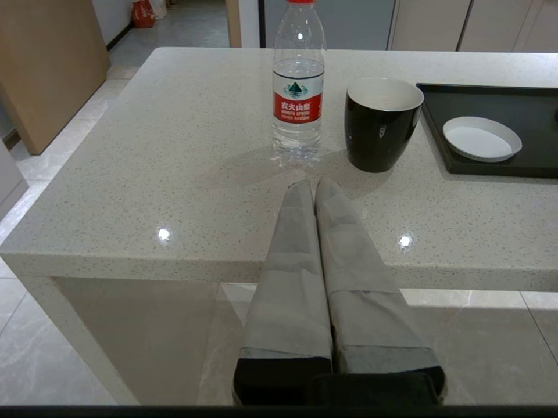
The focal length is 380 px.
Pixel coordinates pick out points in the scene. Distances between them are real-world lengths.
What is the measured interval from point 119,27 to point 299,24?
133.66 inches

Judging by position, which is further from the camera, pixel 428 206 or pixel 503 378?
pixel 503 378

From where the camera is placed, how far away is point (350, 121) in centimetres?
45.5

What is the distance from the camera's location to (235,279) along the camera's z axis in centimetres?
38.5

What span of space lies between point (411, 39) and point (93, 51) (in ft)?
6.444

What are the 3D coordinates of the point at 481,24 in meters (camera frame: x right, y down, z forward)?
(0.975, -0.891, 1.818)

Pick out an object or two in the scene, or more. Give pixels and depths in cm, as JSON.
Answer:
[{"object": "bottle", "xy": [297, 87], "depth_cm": 43.5}]

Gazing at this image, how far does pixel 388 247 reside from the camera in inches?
15.57

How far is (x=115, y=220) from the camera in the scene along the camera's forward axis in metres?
0.411

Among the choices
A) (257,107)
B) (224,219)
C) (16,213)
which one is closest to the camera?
(224,219)

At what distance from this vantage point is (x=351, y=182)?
47.9 centimetres

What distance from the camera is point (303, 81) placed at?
0.430m

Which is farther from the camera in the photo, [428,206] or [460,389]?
[460,389]

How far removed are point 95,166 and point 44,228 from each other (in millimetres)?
112

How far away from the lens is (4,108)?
173.4 cm

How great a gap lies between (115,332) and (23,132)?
1.636 metres

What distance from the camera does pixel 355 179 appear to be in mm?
483

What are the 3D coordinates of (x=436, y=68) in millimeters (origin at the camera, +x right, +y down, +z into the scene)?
(312, -279, 749)
